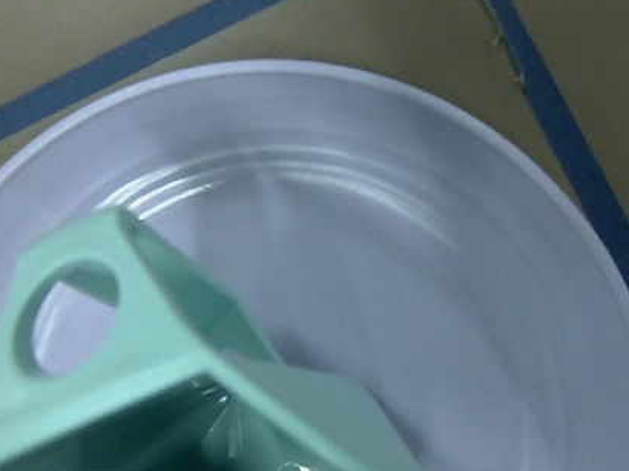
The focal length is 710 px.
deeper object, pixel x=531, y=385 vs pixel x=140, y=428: pixel x=531, y=385
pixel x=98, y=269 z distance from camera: 13.0 centimeters
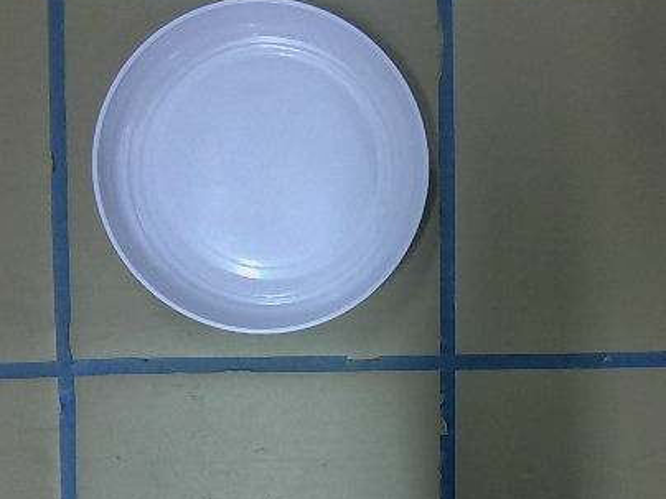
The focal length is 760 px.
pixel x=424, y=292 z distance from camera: 48.5 centimeters
